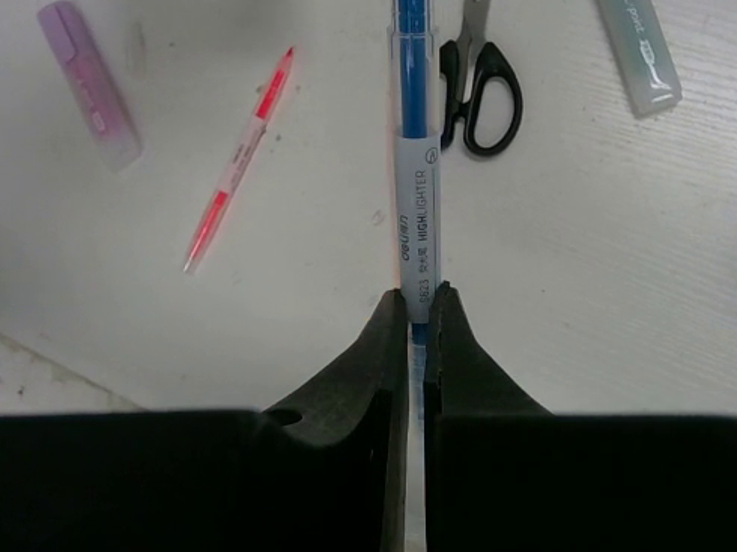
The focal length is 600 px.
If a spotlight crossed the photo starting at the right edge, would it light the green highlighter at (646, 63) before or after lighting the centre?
Before
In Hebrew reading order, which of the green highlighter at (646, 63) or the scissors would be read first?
The green highlighter
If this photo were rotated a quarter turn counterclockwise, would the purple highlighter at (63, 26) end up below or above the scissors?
Below
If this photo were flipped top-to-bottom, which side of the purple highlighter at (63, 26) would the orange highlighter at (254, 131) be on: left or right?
Right
